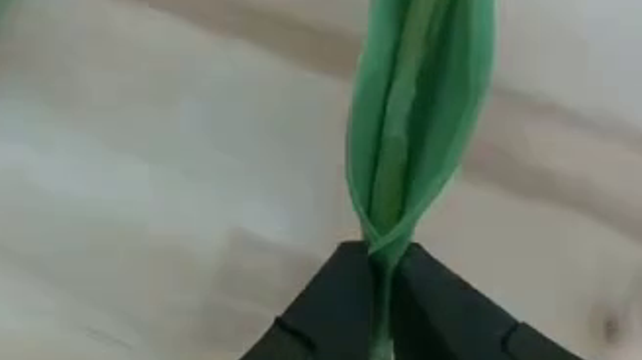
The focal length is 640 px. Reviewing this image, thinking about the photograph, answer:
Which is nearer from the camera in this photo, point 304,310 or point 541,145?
point 304,310

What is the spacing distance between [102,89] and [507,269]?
0.113 m

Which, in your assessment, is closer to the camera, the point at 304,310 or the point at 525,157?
the point at 304,310

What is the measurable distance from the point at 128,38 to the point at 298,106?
0.049 m

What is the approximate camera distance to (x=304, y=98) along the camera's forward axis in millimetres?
162

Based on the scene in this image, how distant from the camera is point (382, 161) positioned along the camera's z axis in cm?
10.4

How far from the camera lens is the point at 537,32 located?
15.8cm

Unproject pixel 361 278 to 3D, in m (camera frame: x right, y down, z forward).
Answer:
(0.006, 0.014, 0.090)

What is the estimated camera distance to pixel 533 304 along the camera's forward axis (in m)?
0.153

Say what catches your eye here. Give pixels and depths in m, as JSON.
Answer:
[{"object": "long leaf", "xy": [425, 36], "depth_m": 0.103}]

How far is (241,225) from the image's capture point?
16.2 centimetres

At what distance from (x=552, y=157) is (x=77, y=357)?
12.9 cm

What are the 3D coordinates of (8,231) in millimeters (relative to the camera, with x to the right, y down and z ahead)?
(-81, 13, 166)

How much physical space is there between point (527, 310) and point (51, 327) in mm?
119

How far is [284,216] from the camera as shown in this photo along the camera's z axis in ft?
0.528

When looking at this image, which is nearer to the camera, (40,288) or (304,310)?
(304,310)

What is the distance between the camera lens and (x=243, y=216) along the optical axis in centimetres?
16.2

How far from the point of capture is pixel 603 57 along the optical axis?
0.513 feet
